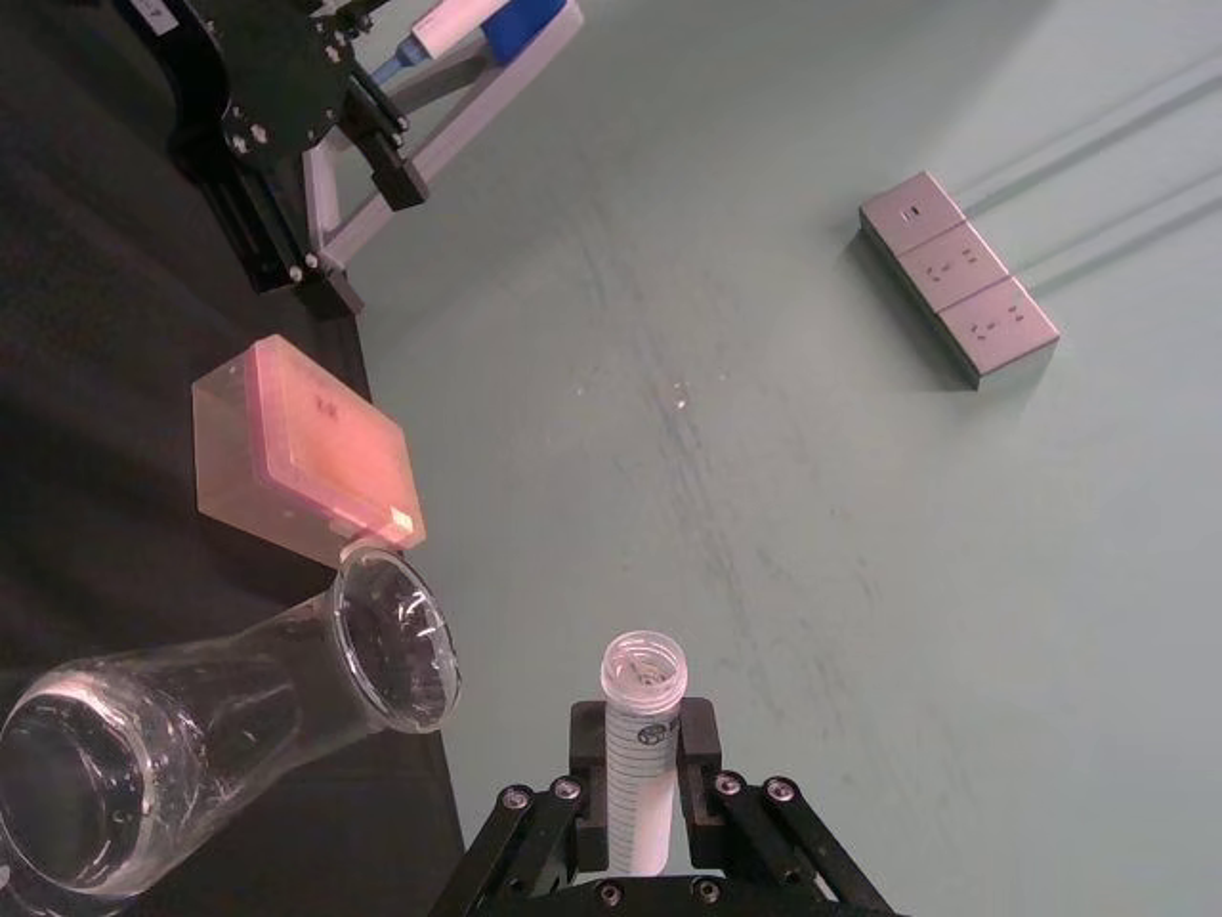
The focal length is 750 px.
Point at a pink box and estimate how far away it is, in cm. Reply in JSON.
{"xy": [306, 453], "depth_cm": 35.3}
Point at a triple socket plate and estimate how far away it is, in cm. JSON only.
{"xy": [957, 279], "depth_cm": 79.8}
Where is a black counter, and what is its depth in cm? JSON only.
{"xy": [96, 325], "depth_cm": 33.7}
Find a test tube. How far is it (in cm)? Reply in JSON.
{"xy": [642, 692], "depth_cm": 14.8}
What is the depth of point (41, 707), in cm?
17.5
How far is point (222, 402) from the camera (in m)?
0.367
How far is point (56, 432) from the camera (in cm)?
29.1
